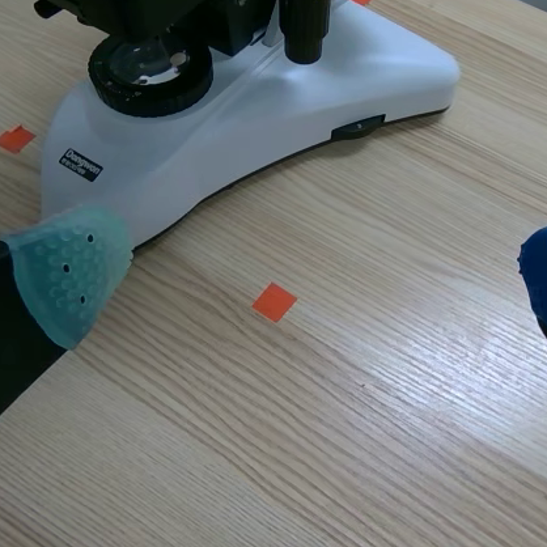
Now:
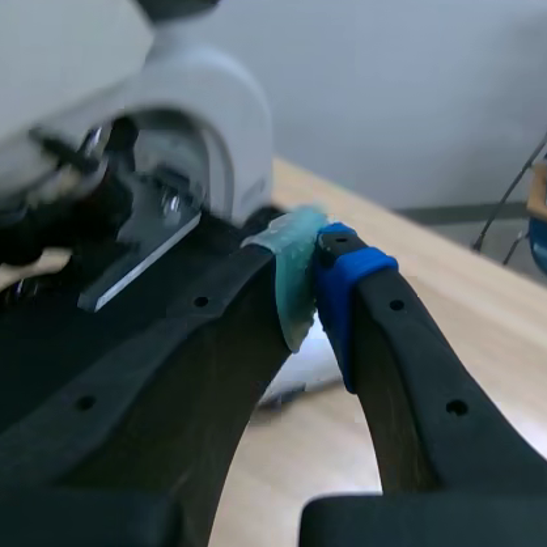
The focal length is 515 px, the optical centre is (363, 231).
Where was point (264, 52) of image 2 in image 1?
out of view
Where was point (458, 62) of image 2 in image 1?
out of view
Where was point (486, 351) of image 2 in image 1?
out of view
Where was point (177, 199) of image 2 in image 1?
out of view
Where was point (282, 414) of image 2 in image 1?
[361, 148]
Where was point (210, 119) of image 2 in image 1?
out of view
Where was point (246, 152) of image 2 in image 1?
out of view
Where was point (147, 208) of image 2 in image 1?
out of view
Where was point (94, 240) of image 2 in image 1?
out of view
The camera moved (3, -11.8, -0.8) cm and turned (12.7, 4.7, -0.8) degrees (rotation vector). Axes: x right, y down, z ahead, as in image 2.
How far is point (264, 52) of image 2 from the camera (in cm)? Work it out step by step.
Match in image 1: out of view, so can't triangulate
Depth by eye ≈ 119.3 cm
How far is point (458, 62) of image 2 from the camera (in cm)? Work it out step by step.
Match in image 1: out of view, so can't triangulate
Depth by eye ≈ 130.8 cm
